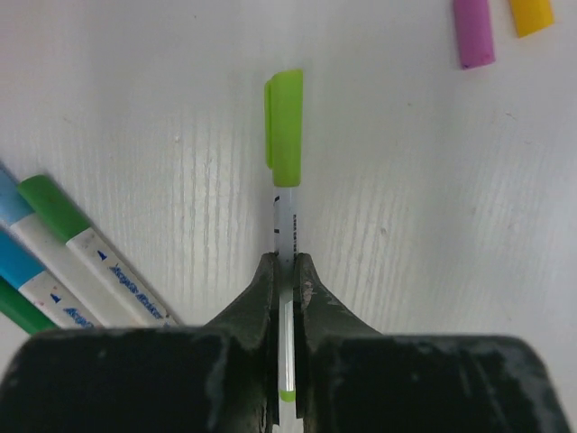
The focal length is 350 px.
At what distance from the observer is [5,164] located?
0.15 m

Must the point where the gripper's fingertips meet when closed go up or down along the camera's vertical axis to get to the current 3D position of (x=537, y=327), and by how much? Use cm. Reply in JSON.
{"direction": "down", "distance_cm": 3.8}

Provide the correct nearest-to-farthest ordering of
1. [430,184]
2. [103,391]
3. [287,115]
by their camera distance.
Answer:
1. [103,391]
2. [287,115]
3. [430,184]

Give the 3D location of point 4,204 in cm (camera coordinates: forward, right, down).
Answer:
(14.6, -12.1, -0.5)

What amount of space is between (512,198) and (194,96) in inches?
5.96

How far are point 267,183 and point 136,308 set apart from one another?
0.08m

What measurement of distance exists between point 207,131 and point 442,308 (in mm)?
140

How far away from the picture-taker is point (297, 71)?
0.14 meters

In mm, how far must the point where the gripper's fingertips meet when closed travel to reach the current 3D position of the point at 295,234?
12

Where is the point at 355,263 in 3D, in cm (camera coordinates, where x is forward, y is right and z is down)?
(16.8, 2.9, 2.3)

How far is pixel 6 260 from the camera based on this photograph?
152 mm

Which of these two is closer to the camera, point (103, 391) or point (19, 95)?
point (103, 391)

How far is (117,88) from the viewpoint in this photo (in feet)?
0.48

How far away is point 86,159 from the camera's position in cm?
15.1

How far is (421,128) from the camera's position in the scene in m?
0.15

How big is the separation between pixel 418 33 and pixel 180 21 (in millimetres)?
98

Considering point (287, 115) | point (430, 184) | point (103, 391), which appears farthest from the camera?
point (430, 184)

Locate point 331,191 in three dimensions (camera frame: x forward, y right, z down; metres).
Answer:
(0.159, 0.017, -0.011)

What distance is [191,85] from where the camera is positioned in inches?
5.76

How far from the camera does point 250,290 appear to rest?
102 mm

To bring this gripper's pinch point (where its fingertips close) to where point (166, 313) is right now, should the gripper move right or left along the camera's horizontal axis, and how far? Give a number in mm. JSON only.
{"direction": "left", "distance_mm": 58}

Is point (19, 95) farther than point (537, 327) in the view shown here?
No

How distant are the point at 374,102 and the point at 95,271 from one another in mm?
141

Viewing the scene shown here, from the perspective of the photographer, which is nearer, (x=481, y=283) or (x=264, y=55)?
(x=264, y=55)

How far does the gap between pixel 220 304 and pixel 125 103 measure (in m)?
0.10

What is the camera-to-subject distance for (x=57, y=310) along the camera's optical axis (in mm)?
156

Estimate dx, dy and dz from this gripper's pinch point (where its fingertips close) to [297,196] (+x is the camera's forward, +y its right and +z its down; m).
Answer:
(0.010, 0.004, -0.028)
